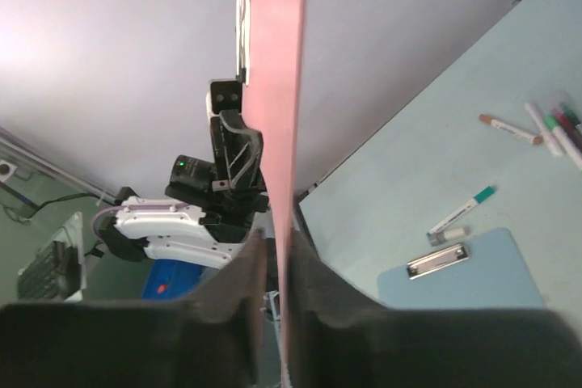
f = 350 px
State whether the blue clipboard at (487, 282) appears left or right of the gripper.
right
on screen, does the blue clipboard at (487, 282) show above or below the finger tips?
below
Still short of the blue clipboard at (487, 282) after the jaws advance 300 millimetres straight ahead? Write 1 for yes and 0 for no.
0
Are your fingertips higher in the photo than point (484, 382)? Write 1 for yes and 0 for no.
1
